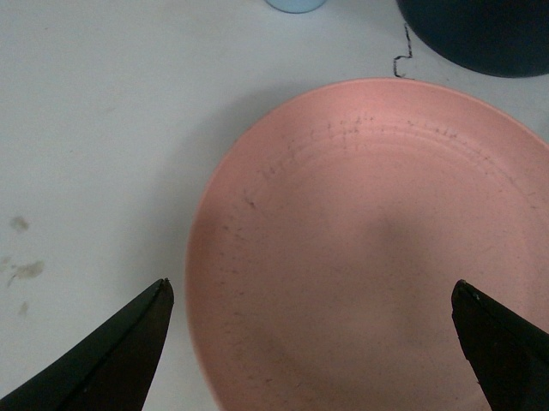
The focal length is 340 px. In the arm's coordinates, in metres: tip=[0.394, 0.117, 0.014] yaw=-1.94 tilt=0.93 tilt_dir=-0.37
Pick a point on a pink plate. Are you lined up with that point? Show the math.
Pink plate: pixel (369, 248)
Where the gripper would land, going straight down: (286, 315)
Gap right in the image: about 0.048 m
Gap up in the image: about 0.039 m
Image right, in the arm's axes = (cos(yaw), sin(yaw)) = (cos(-1.94), sin(-1.94)) = (-0.361, -0.933)
Image up, in the arm's axes = (-sin(yaw), cos(yaw)) = (0.933, -0.361)
Move = gap right * image right + gap up * image up = 0.048 * (-0.361, -0.933) + 0.039 * (0.933, -0.361) = (0.019, -0.059) m
New position = tip + move = (0.394, 0.117) + (0.019, -0.059) = (0.413, 0.058) m
Length of the move = sqrt(0.019^2 + (-0.059)^2) = 0.062 m
Lined up (within 0.02 m)? 0.062 >= 0.02, so no
